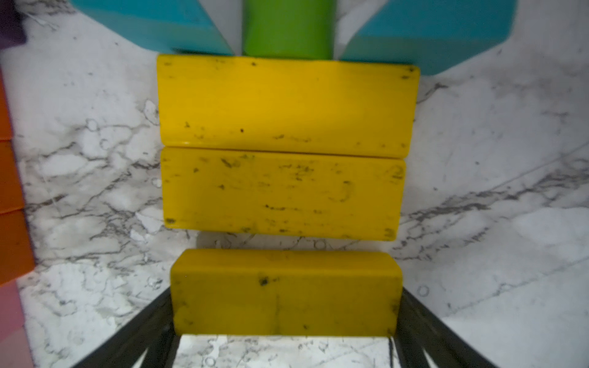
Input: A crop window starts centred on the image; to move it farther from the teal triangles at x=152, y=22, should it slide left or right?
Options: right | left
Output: right
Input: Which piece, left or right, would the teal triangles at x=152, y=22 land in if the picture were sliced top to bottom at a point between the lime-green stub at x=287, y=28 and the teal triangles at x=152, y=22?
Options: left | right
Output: left
